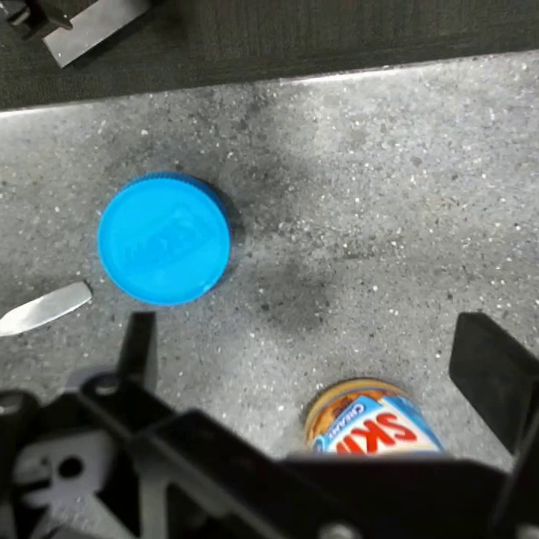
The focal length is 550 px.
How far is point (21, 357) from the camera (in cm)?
34.2
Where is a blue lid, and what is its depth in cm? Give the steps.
Position in the image: (163, 225)
Edges: (164, 172), (164, 305)
Size in the image = 305 - 172 = 133 px
Real size ~ 7.2 cm
Depth = focal length * real size / size in the image = 550 * 7.2 / 133 = 29.8 cm
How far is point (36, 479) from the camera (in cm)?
10.7
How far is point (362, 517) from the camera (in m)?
0.075
